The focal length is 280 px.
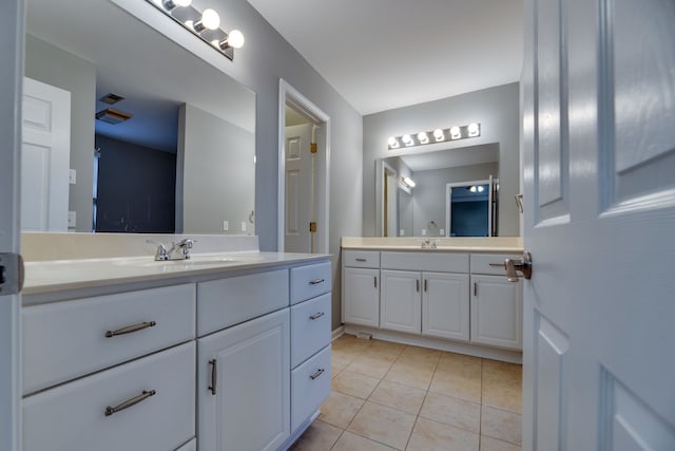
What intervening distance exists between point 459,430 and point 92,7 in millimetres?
2462

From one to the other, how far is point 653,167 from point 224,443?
3.93 ft

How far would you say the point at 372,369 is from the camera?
211 centimetres

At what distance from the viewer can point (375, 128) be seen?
3.28 meters

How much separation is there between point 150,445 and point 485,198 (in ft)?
9.40

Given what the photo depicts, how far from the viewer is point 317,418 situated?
153 cm

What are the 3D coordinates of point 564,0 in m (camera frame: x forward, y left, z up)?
(0.49, -0.40, 0.39)

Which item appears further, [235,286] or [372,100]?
[372,100]

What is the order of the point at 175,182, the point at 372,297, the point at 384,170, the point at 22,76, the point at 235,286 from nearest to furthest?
the point at 22,76 < the point at 235,286 < the point at 175,182 < the point at 372,297 < the point at 384,170

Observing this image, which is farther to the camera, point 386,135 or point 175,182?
point 386,135

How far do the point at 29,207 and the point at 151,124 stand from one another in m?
0.57

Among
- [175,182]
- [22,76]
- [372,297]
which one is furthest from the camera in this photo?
[372,297]

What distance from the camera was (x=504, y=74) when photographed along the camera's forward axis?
248 cm

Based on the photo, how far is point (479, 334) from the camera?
7.43ft

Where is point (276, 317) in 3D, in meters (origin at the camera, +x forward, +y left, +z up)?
(1.15, 0.25, -0.37)

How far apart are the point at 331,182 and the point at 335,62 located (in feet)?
3.31

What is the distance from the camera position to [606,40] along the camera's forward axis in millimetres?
346

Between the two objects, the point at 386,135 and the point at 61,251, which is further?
the point at 386,135

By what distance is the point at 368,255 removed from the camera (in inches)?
108

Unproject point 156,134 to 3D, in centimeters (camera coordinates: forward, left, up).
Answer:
(132, 84, 42)

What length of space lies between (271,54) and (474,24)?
55.0 inches

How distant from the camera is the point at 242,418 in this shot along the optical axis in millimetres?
978

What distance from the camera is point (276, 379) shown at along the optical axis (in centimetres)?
114
